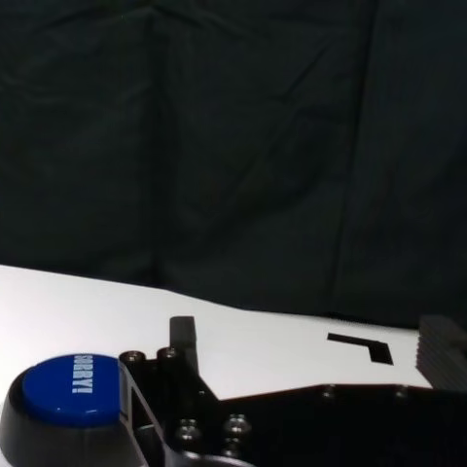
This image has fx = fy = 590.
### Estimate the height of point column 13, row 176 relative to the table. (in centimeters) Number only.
9.7

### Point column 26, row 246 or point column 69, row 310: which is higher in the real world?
point column 26, row 246

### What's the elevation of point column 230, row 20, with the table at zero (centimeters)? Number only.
24.1

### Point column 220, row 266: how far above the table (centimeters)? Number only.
3.5

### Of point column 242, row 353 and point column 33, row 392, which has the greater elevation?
point column 33, row 392

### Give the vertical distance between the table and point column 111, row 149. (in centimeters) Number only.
13.0

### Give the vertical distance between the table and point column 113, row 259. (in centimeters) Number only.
1.9

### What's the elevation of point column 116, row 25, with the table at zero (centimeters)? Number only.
23.5

